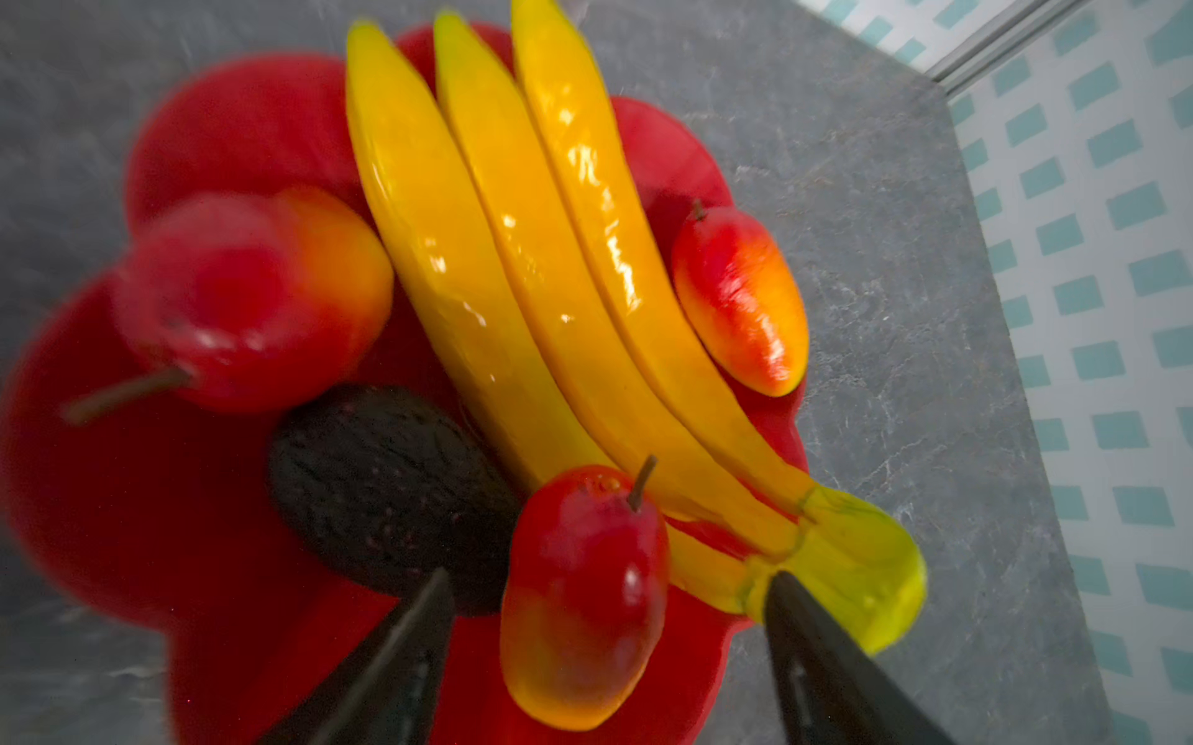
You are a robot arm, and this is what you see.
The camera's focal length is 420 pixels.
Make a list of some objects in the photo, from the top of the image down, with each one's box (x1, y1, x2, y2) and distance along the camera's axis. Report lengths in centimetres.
- yellow banana bunch: [347, 0, 925, 652]; 14.9 cm
- red plate: [0, 55, 807, 745]; 10.2 cm
- red yellow mango: [672, 205, 809, 397]; 17.2 cm
- dark avocado: [269, 386, 521, 615]; 10.9 cm

